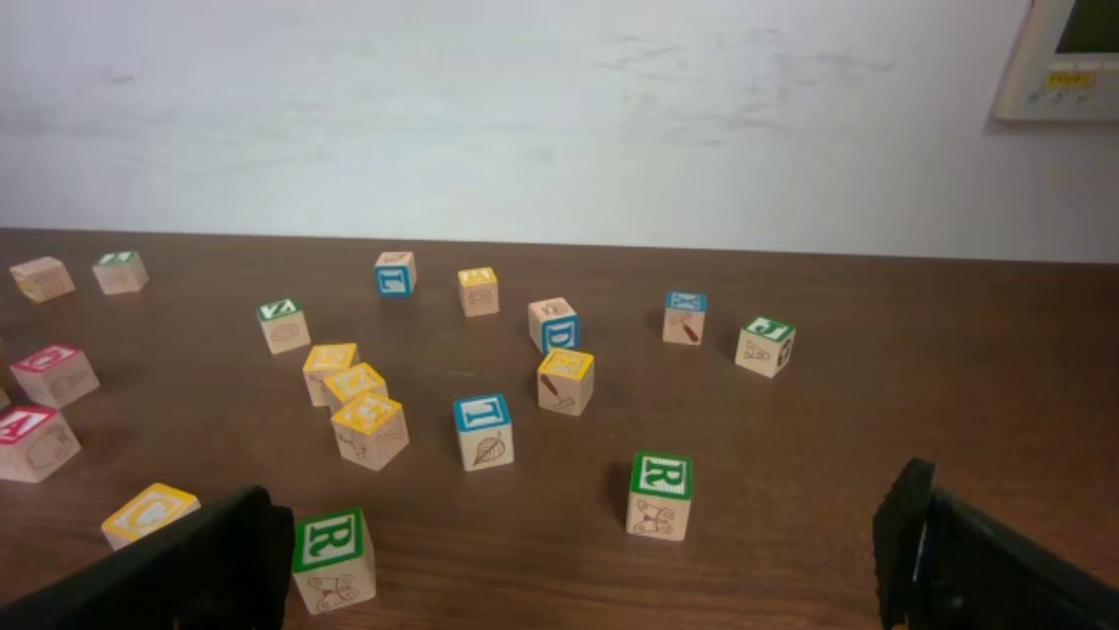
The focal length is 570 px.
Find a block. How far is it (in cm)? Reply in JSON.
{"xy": [658, 513], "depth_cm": 28.5}
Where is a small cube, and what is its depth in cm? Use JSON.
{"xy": [766, 335], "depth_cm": 41.2}
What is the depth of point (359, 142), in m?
0.595
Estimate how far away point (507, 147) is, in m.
0.583
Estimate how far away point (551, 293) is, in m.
0.532
